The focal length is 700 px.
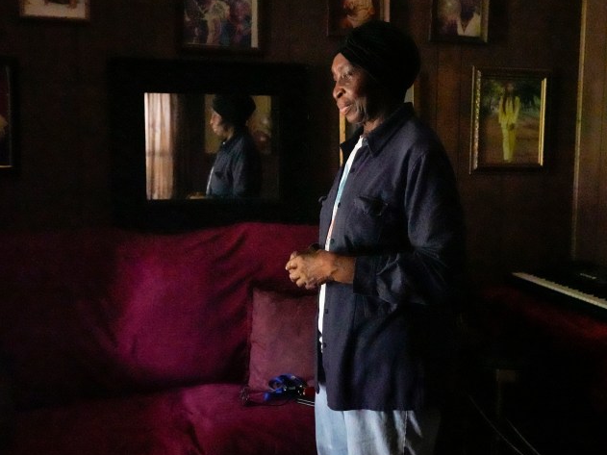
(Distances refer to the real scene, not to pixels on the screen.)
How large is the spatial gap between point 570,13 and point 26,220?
2.31m

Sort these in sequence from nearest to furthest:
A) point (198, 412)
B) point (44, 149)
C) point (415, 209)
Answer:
point (415, 209) → point (198, 412) → point (44, 149)

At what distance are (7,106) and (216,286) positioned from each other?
923 millimetres

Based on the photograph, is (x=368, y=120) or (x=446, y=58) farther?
(x=446, y=58)

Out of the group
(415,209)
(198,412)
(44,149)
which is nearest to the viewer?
(415,209)

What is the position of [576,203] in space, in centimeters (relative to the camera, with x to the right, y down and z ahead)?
(119, -10, 297)

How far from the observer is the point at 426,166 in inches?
53.9

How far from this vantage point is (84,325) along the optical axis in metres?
2.26

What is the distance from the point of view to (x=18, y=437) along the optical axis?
1946 mm

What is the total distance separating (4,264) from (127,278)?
37 centimetres

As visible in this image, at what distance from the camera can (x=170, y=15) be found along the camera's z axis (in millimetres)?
2505

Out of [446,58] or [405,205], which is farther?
[446,58]

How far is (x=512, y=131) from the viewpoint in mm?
2859

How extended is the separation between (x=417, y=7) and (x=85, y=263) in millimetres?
1575

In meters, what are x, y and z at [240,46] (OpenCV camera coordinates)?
(-0.23, -0.66, 2.56)

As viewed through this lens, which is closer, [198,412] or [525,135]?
[198,412]

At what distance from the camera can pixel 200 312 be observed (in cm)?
233

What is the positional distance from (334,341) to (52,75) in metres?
1.53

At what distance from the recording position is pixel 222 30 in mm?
2542

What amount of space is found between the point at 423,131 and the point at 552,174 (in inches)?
67.6

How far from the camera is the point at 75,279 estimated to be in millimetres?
2288

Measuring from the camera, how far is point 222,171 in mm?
2570

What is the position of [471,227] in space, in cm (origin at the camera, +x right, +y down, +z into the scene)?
(71, 0, 290)
